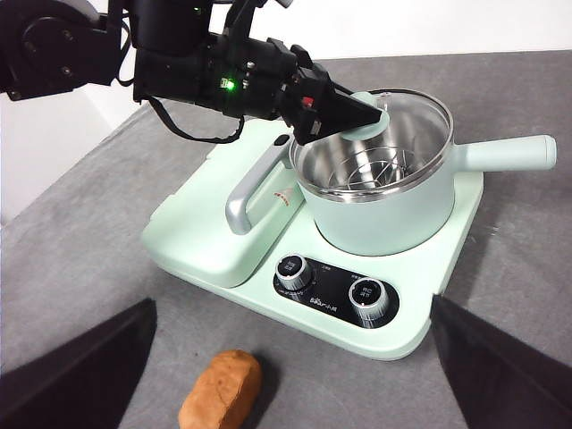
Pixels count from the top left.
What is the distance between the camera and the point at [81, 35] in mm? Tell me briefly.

Around 278 mm.

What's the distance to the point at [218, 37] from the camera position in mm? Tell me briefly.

I'd say 307 mm.

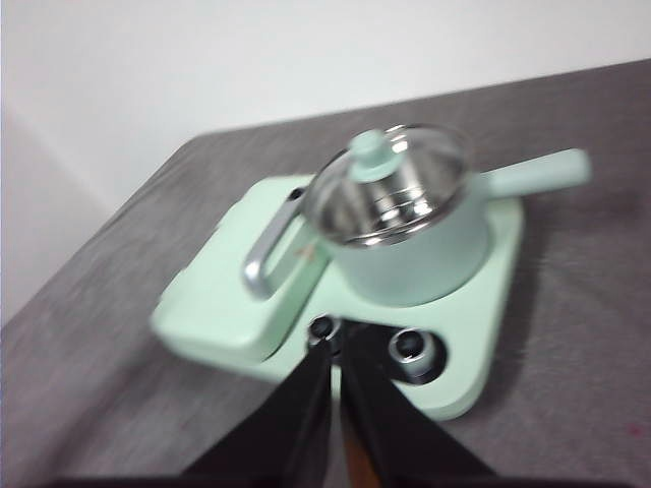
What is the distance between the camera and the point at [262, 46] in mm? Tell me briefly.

Around 865 mm.

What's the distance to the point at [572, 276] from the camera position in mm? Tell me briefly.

I'd say 433 mm.

